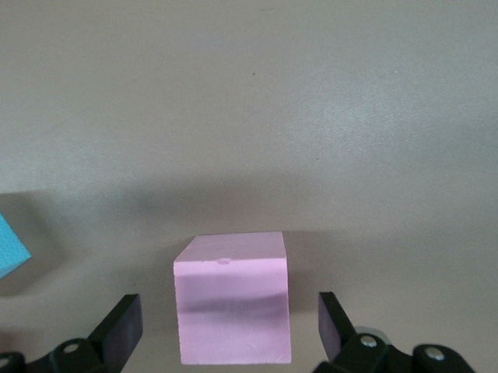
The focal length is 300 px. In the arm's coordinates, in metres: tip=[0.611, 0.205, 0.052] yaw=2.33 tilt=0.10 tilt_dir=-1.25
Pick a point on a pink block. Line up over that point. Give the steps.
Pink block: at (230, 295)
Spot straight below the gripper: (231, 297)
Gap right in the image ≈ -0.001 m
Gap up in the image ≈ 0.001 m
Image right, in the arm's axes = (cos(yaw), sin(yaw)) = (cos(2.33), sin(2.33)) = (-0.688, 0.725)
Image up, in the arm's axes = (-sin(yaw), cos(yaw)) = (-0.725, -0.688)
Move = gap right × image right + gap up × image up = -0.001 × (-0.688, 0.725) + 0.001 × (-0.725, -0.688) = (0.000, -0.001) m
Target = tip + move = (0.611, 0.205) + (0.000, -0.001) = (0.611, 0.204) m
Length of the move = √(0.000² + (-0.001)²) = 0.001 m
Lined up before the move (within 0.02 m)? 0.001 < 0.02, so yes
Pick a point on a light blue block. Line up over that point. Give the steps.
Light blue block: at (12, 248)
Spot straight below the gripper: (231, 297)
Gap right in the image ≈ -0.172 m
Gap up in the image ≈ 0.012 m
Image right, in the arm's axes = (cos(yaw), sin(yaw)) = (cos(2.33), sin(2.33)) = (-0.688, 0.725)
Image up, in the arm's axes = (-sin(yaw), cos(yaw)) = (-0.725, -0.688)
Move = gap right × image right + gap up × image up = -0.172 × (-0.688, 0.725) + 0.012 × (-0.725, -0.688) = (0.110, -0.133) m
Target = tip + move = (0.611, 0.205) + (0.110, -0.133) = (0.721, 0.072) m
Length of the move = √(0.110² + (-0.133)²) = 0.173 m
Lined up before the move (within 0.02 m)? 0.173 ≥ 0.02, so no
